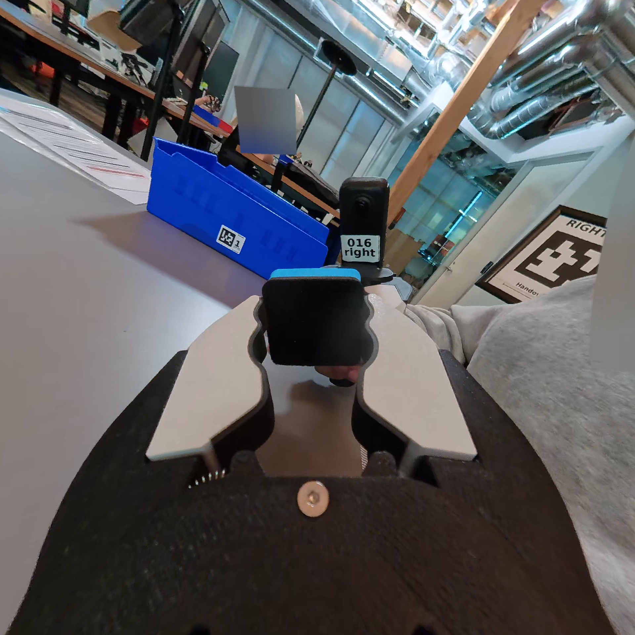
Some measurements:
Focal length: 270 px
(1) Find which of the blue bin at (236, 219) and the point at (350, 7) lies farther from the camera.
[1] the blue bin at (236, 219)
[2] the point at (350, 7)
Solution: 2
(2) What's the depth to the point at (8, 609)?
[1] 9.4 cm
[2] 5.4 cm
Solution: 1
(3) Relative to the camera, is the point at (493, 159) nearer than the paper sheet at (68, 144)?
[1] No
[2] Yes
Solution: 1
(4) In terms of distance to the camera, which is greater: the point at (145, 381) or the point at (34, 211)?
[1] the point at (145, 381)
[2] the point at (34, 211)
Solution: 2
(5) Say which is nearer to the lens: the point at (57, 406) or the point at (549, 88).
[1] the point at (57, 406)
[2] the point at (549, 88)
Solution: 1
